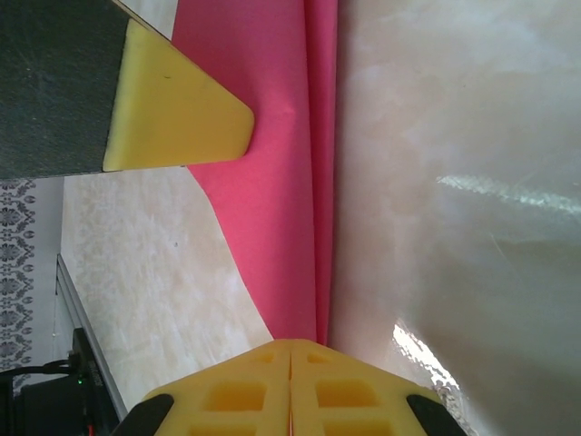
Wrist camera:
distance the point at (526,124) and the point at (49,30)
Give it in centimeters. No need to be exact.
10 cm
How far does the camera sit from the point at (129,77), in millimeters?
68 mm
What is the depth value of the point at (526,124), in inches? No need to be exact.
3 in
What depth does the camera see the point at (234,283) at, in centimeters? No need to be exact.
17 cm
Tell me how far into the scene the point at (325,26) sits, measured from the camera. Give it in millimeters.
114 mm
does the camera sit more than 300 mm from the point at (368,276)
No
